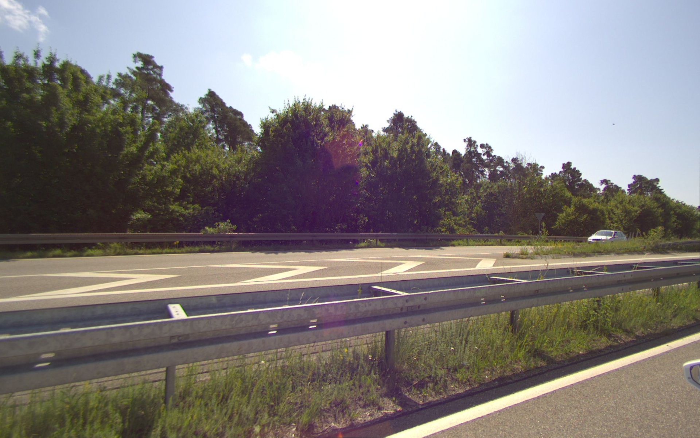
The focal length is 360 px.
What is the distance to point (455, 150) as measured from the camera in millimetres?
75282

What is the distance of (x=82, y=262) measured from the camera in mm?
10022

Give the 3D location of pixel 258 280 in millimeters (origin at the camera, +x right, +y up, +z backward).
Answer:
(-2118, -1277, -8055)

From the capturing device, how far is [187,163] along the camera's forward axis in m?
21.0

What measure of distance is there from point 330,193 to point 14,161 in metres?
15.4

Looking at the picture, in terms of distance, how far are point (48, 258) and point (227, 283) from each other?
23.1 ft

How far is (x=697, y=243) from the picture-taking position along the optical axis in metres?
24.1

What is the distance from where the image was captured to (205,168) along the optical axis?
2060 cm

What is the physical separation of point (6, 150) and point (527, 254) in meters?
20.8

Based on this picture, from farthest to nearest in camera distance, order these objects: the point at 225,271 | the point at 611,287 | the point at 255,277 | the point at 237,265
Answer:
the point at 237,265, the point at 225,271, the point at 255,277, the point at 611,287

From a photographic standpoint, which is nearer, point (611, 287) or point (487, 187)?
point (611, 287)

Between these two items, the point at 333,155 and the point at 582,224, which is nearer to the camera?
the point at 333,155

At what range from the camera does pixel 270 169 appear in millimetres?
20957

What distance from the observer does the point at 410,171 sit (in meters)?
24.9

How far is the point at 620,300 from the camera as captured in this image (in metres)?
5.93

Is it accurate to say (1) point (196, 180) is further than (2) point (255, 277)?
Yes

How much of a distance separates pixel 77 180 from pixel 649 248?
95.0ft

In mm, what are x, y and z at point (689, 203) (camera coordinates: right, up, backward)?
(60050, 3200, -64071)

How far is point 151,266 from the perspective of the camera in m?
9.60

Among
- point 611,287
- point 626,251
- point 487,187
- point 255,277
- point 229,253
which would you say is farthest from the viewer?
point 487,187

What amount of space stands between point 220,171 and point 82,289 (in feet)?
45.9

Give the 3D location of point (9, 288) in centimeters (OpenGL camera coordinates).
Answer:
(-626, -116, -654)

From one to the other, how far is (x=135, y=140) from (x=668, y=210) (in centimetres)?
8108
